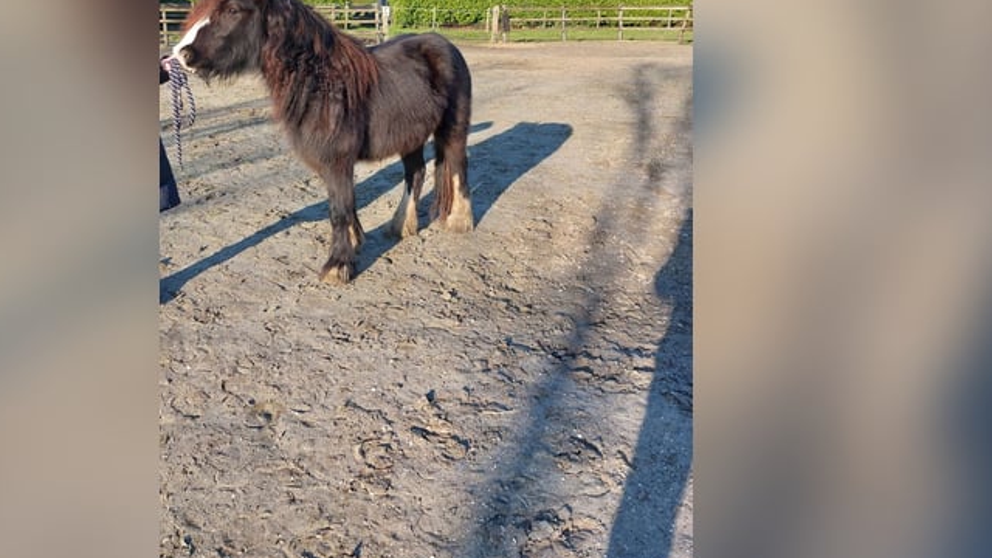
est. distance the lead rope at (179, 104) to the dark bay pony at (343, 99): 3 ft
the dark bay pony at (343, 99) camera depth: 14 ft
